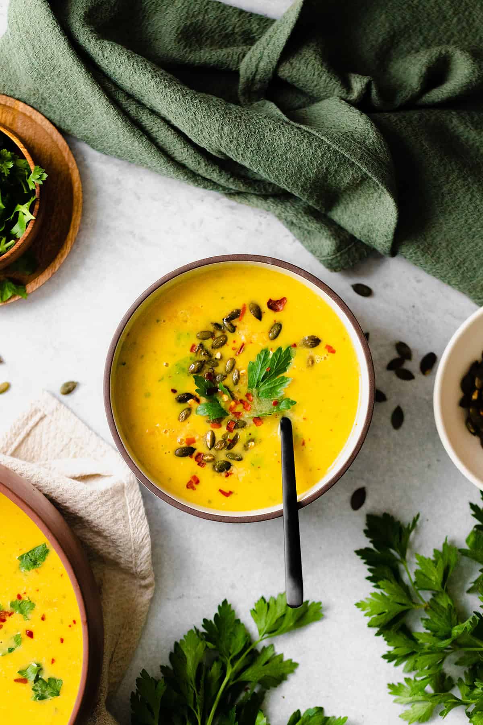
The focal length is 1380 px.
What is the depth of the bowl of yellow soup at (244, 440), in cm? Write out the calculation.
Edge pixels: (103, 388), (375, 388)
Physical size across the view ≈ 16.1 cm
Size in pixels = 375 − 103 = 272 px
Depth = focal length × physical size / size in pixels = 1380 × 16.1 / 272 = 81.7 cm
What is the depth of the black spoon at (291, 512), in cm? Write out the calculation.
Edge pixels: (285, 416), (296, 608)
Physical size across the view ≈ 10.9 cm
Size in pixels = √((296 − 285)² + (608 − 416)²) = 192 px
Depth = focal length × physical size / size in pixels = 1380 × 10.9 / 192 = 78.3 cm
